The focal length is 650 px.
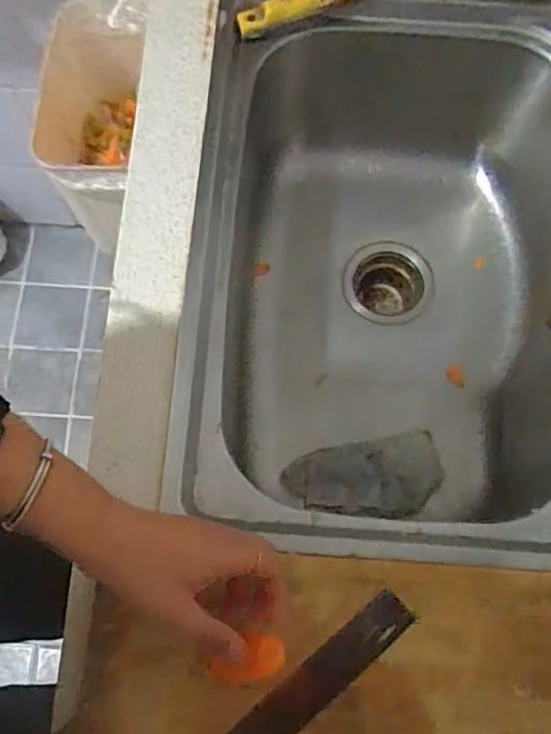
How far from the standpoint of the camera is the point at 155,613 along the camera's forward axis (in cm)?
38.0

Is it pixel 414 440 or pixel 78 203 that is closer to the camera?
pixel 414 440

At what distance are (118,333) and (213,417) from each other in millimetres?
111

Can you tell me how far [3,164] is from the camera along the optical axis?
133.6 centimetres

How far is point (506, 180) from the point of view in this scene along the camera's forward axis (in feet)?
2.704

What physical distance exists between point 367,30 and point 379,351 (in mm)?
339

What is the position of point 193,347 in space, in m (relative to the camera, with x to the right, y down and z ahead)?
(-0.073, -0.015, 0.583)

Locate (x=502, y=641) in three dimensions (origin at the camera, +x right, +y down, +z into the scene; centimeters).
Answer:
(16.6, 20.2, 46.4)

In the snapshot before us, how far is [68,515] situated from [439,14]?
24.61 inches

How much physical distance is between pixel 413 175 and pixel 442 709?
625mm

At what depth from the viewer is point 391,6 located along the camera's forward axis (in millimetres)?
708

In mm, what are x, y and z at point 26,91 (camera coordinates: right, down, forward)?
(-429, -469, 1169)

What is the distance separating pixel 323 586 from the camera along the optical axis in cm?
47.8

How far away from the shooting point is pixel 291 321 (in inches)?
31.31

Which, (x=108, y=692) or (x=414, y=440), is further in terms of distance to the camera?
(x=414, y=440)

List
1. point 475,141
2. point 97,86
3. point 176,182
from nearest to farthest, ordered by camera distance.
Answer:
point 176,182, point 475,141, point 97,86

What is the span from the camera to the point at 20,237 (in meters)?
1.486

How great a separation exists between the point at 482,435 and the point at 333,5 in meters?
0.475

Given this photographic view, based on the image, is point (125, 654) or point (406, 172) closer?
point (125, 654)

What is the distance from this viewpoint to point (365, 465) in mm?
691

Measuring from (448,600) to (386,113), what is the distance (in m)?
0.570

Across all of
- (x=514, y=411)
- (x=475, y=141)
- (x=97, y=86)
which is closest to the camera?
(x=514, y=411)

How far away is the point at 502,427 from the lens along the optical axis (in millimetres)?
729
